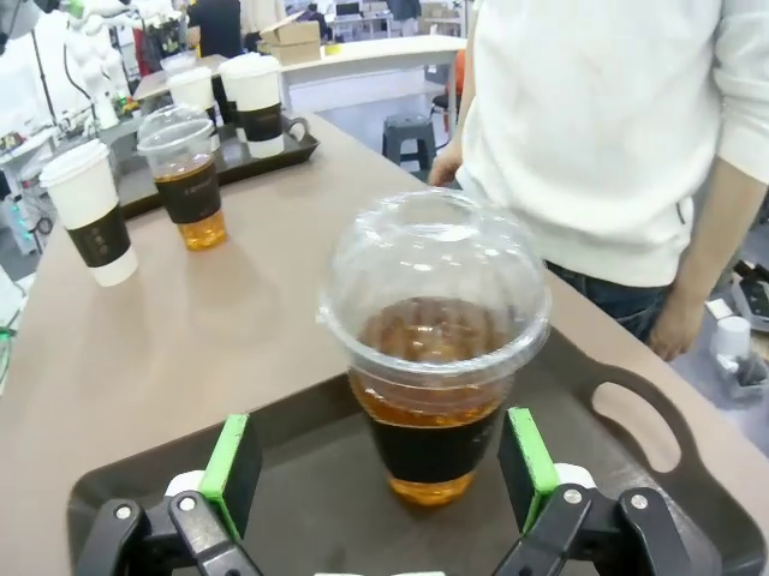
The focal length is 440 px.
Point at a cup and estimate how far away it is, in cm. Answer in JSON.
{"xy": [435, 348], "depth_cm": 15.1}
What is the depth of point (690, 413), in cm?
27.4
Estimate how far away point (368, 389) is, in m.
0.169
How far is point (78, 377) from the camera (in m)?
0.348
